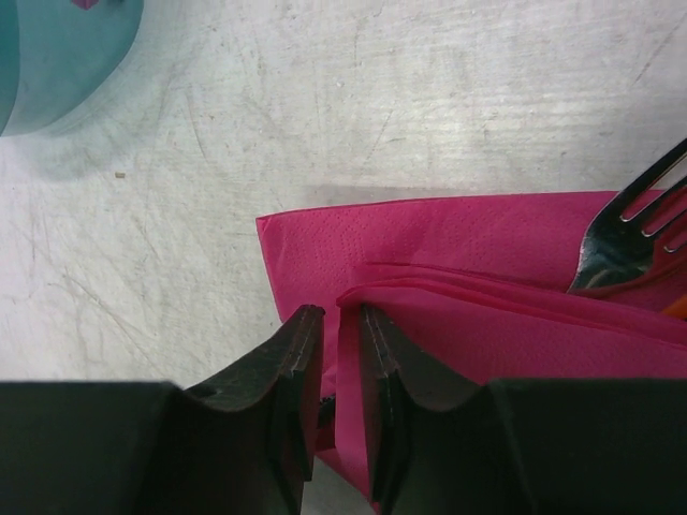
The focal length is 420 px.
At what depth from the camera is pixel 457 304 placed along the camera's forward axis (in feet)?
0.43

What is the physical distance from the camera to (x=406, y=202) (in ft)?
0.49

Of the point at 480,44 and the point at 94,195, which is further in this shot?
the point at 94,195

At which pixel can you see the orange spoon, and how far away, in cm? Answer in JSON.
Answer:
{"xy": [681, 309], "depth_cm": 11.5}

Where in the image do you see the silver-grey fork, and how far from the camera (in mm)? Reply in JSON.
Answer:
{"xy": [628, 243], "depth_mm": 121}

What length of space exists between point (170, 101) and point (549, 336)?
21.0cm

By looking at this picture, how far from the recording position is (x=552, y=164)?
134 millimetres

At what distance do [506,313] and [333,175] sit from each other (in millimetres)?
90

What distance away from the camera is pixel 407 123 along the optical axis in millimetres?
156

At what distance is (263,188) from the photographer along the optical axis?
200mm

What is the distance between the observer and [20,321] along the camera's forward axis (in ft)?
1.29

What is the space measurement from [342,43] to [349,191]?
0.188 ft

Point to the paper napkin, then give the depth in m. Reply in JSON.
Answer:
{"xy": [462, 258], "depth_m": 0.144}

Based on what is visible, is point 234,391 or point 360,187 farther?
point 360,187

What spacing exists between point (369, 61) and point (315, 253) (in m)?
0.08

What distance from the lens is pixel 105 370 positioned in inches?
12.75

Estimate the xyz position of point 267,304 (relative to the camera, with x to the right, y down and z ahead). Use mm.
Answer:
(-37, 24, 214)

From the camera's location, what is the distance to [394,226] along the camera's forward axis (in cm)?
15.1

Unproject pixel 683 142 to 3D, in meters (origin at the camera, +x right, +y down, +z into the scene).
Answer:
(0.093, -0.031, 0.114)
